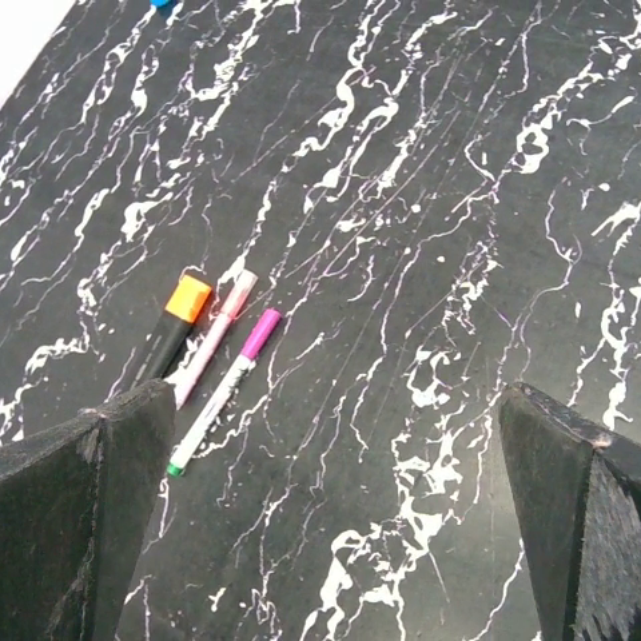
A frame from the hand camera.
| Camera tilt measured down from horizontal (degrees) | 61° |
